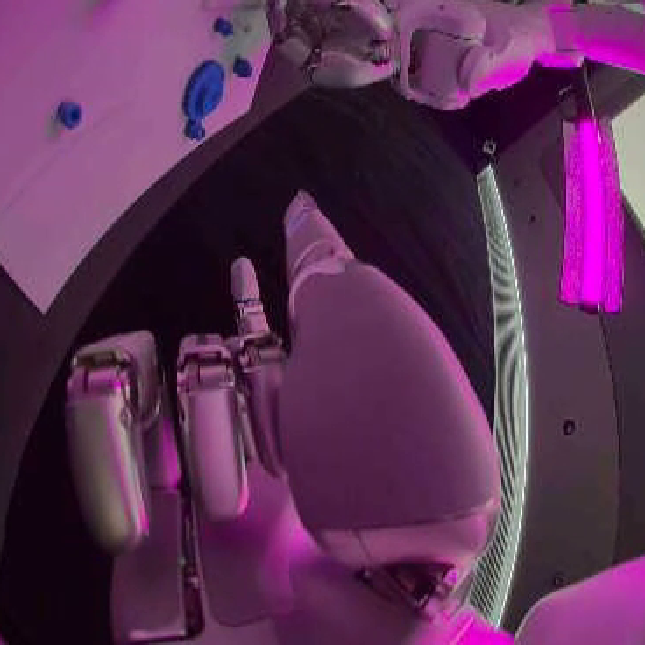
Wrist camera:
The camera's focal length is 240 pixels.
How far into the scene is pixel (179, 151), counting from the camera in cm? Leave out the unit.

22.9

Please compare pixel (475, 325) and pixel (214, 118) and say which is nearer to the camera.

pixel (214, 118)

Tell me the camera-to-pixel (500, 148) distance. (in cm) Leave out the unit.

224.7

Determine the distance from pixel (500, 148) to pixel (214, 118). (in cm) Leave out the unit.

353.0

